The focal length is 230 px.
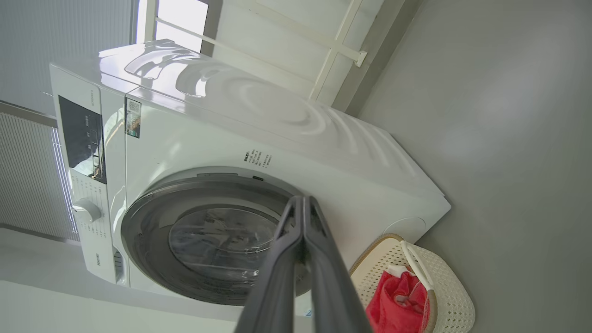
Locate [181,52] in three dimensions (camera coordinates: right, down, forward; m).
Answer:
(-0.343, -0.407, 0.680)

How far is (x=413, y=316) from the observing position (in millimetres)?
448

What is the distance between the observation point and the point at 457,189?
56.6 centimetres

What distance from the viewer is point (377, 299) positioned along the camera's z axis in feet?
1.806

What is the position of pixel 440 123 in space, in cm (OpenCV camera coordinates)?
(45.0, -19.0, 68.4)

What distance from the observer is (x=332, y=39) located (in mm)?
1200

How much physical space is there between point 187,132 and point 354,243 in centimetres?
45.9

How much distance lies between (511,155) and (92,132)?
0.828 meters

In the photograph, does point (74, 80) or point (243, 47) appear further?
point (243, 47)

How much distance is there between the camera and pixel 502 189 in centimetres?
46.2

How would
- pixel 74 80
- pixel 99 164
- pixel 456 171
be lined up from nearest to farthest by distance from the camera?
pixel 74 80 → pixel 99 164 → pixel 456 171

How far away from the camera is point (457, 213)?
1.793 ft

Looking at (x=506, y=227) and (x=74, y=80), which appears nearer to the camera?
(x=74, y=80)

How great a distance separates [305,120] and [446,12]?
69.9 cm

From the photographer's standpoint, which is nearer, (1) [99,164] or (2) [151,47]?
(1) [99,164]

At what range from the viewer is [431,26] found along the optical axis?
855 mm

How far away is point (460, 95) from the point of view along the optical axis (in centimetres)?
63.8

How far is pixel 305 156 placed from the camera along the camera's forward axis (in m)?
0.444

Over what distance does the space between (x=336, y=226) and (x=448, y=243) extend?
281mm

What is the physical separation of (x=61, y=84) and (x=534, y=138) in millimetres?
871

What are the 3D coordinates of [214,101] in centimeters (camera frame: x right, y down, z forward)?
(-16.8, -17.9, 48.1)

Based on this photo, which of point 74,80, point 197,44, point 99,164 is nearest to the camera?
point 74,80

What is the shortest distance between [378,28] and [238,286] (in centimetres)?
133.4
